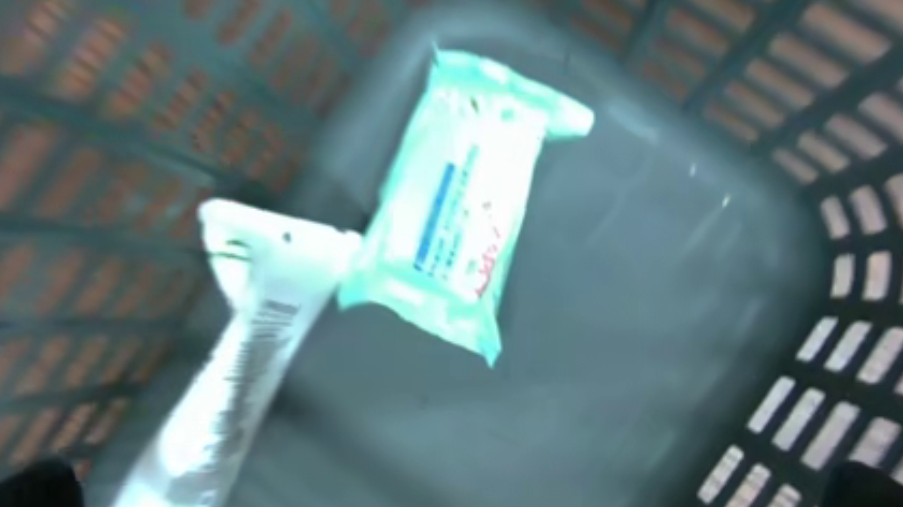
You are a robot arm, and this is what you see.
If the white tube at column 213, row 411 slid sideways at a constant speed, which way, right or left, would get it out of the photo sooner?

Left.

Looking from the bottom of the picture upward, is the teal wipes pack at column 459, row 207 seen later than the white tube at column 213, row 411?

Yes.

To keep clear of the white tube at column 213, row 411, which way should the gripper head, right or left, from the camera's view?

Right.

After rotating the image 180 degrees, would the teal wipes pack at column 459, row 207 be shown lower than the white tube at column 213, row 411?

Yes.

